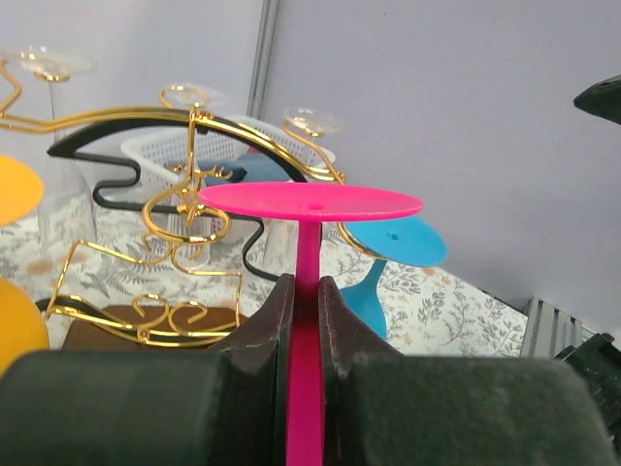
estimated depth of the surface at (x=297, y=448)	12.5 centimeters
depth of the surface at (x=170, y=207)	32.3 centimeters
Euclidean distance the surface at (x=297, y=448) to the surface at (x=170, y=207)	24.9 centimeters
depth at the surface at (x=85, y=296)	47.5 centimeters
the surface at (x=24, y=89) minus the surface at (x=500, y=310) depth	-15.5 centimeters
